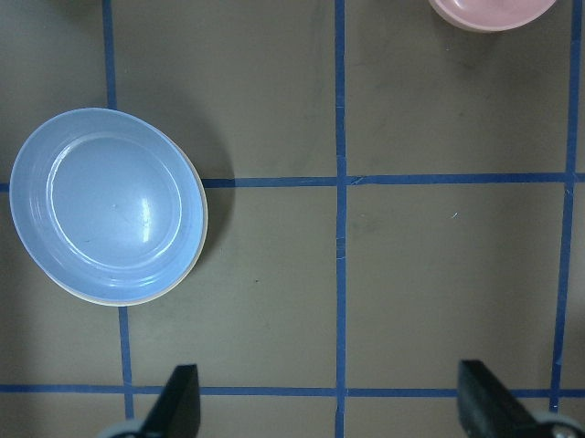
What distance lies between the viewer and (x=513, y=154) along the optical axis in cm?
44.4

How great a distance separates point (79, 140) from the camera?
440mm

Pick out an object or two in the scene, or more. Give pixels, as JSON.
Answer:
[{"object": "pink bowl", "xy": [493, 12]}]

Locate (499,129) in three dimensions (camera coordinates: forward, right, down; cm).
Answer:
(44.2, 21.5, -9.5)

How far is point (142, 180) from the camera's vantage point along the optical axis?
0.458 meters

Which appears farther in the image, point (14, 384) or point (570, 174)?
point (14, 384)

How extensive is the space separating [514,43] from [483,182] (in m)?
0.144

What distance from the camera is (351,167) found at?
1.488 ft

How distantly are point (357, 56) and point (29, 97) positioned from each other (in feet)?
1.185

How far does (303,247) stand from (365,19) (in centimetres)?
24.7

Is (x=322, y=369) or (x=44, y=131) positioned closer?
(x=44, y=131)

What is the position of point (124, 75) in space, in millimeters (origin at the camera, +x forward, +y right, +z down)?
(456, -182, -157)

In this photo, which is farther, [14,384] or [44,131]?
[14,384]

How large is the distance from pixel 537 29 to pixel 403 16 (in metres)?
0.136

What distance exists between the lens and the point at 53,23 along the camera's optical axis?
1.483 feet

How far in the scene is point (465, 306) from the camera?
46.3cm

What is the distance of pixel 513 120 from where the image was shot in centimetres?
44.0

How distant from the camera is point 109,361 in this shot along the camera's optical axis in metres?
0.492
